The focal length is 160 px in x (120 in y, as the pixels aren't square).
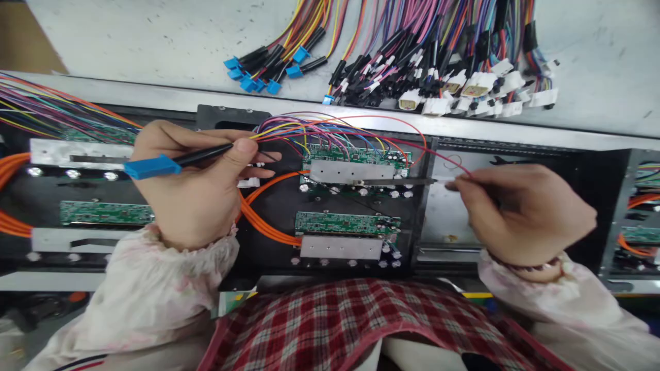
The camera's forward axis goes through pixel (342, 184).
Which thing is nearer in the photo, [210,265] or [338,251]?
[210,265]

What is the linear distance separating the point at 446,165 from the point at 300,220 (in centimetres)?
35.0

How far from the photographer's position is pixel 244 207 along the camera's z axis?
21.6 cm

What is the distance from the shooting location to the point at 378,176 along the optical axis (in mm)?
216

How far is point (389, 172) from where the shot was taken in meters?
0.217

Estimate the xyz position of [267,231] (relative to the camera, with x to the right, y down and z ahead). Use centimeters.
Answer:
(-10.2, 8.5, 21.9)

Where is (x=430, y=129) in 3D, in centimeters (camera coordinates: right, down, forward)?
(13.3, -11.0, 24.5)

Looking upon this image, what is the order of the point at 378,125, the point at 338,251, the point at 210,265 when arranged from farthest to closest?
the point at 378,125 > the point at 338,251 > the point at 210,265

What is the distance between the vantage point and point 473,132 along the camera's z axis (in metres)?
0.251

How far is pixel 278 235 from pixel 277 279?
0.354 ft

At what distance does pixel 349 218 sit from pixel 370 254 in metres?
0.070

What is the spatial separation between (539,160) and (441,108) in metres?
0.350

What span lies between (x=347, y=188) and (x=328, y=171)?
0.053 meters

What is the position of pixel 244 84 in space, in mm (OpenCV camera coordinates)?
(-138, -186, 227)

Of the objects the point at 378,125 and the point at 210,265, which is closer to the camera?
the point at 210,265

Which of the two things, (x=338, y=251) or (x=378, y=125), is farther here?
(x=378, y=125)

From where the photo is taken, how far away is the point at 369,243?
22.6cm

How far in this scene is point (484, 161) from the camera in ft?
1.241

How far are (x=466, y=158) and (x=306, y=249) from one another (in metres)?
0.418

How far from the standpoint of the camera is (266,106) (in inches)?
8.39

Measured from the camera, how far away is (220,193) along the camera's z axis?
0.411ft

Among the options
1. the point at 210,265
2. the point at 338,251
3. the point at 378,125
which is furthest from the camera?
the point at 378,125

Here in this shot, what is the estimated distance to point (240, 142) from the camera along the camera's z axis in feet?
0.431
